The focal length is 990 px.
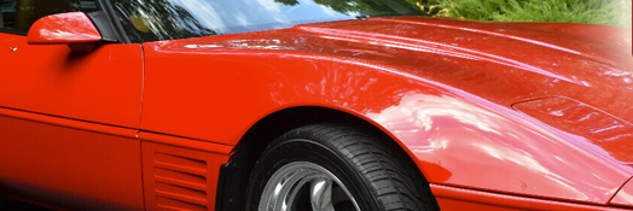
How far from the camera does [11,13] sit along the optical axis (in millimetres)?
4092

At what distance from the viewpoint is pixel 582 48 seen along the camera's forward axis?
3.11m

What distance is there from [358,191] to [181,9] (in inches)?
48.9

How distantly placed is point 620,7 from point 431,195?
604 centimetres

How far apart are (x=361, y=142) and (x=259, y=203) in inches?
16.7

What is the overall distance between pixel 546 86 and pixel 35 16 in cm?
219

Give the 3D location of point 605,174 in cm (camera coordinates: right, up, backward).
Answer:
(65, -16, -222)

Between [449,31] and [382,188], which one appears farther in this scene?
[449,31]

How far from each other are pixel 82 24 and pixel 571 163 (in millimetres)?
1764

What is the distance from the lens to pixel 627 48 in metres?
3.16

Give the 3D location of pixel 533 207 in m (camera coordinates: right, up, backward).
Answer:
(0.50, -0.24, -2.26)

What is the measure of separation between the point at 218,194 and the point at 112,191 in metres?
0.58

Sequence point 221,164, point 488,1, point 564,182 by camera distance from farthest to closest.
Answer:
point 488,1 → point 221,164 → point 564,182

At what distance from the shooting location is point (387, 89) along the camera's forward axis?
8.53 ft

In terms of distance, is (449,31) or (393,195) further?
(449,31)

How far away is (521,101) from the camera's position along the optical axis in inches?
98.1

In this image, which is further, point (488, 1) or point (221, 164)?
point (488, 1)

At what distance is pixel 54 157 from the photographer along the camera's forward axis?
139 inches

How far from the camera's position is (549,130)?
234cm

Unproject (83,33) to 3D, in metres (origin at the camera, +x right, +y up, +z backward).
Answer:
(-0.77, 0.24, -3.29)

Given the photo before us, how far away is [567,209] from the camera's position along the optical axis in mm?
2210

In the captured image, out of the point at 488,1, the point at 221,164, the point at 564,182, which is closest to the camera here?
the point at 564,182

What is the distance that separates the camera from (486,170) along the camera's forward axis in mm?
2338
